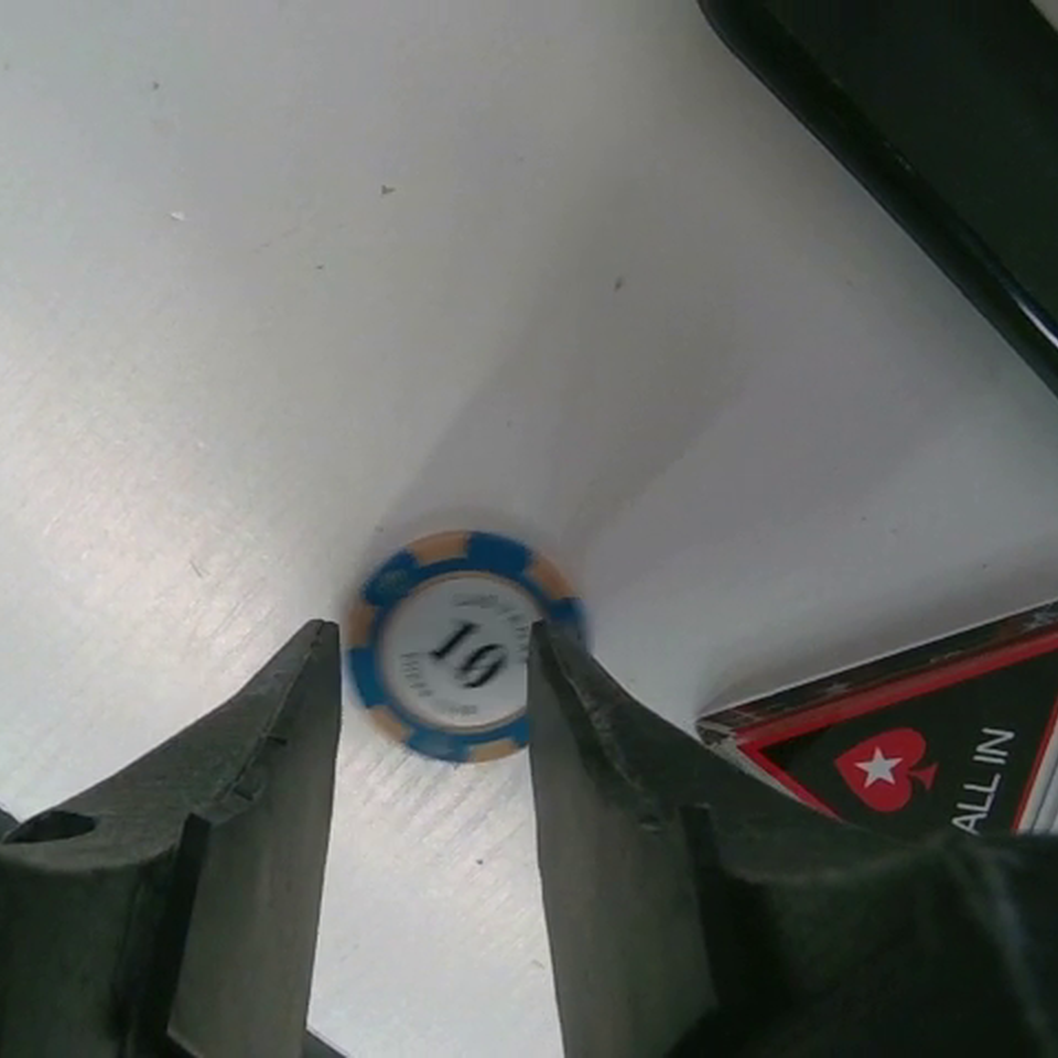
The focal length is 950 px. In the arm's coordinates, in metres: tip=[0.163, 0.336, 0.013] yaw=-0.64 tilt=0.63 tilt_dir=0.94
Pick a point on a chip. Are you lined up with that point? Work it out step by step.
Chip: at (459, 594)
Where the gripper would land if lowered vertically: (435, 620)
Offset right in the picture ≈ 0.004 m
Offset up in the picture ≈ 0.004 m
Picture right, in the arm's axes = (cos(yaw), sin(yaw)) = (cos(-0.64), sin(-0.64)) = (0.802, -0.597)
Picture up, in the arm's axes = (-sin(yaw), cos(yaw)) = (0.597, 0.802)
Move = offset right · picture right + offset up · picture up = 0.004 · (0.802, -0.597) + 0.004 · (0.597, 0.802) = (0.006, 0.001) m
Target = tip + move = (0.163, 0.336) + (0.006, 0.001) = (0.169, 0.337) m
Length of the move = √(0.006² + 0.001²) = 0.006 m
Lined up (within 0.02 m)? 0.006 < 0.02, so yes
